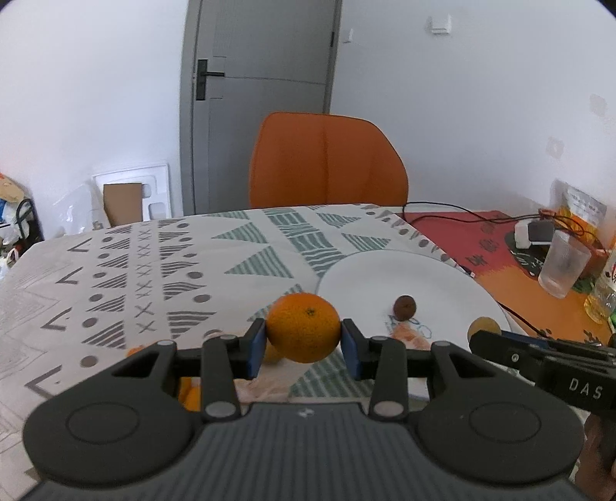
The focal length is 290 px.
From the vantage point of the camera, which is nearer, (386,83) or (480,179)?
(480,179)

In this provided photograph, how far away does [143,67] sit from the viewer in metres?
1.078

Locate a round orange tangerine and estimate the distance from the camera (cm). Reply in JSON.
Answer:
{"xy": [304, 328], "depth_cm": 13.2}

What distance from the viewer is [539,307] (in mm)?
339

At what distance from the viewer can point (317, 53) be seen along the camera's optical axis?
1.397m

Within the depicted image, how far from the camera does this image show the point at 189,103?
1.291 metres

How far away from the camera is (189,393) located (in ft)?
0.595

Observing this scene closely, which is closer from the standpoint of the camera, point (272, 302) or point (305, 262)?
point (272, 302)

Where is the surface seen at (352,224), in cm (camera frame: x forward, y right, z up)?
(47.3, 7.8, 5.5)

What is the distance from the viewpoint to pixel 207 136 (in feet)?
4.720

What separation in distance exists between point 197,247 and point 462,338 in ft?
1.137

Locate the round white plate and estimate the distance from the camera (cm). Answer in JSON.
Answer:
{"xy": [424, 281], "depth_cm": 32.6}

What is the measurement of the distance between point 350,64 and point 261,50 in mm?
505

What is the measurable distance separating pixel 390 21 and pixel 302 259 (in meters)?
1.332

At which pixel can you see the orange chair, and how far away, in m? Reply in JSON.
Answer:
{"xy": [327, 162], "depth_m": 0.787}

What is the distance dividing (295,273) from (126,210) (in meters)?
1.483

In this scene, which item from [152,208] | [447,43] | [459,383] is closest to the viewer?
[459,383]

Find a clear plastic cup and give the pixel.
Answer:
(562, 262)

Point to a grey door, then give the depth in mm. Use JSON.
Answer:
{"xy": [262, 96], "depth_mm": 1436}

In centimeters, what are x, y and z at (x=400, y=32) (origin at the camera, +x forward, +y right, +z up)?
(94.0, 42.5, 101.0)

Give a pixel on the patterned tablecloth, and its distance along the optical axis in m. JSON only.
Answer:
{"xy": [162, 270], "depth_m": 0.320}

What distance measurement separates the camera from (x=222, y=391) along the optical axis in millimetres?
67

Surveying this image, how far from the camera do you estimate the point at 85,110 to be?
3.432 feet
